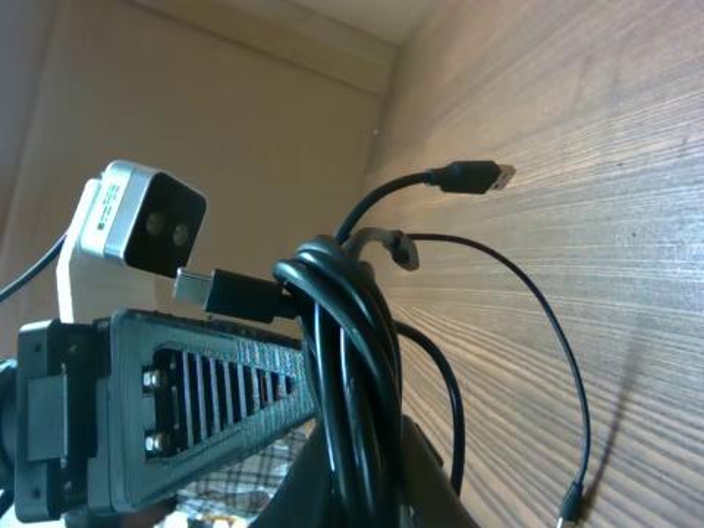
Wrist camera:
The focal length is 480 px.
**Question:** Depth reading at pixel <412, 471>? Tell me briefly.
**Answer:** About 69 millimeters.

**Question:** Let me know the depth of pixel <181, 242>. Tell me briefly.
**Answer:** Looks like 218 millimeters.

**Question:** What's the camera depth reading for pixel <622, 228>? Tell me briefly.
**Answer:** 273 millimeters from the camera.

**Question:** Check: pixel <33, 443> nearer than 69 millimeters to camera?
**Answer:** No

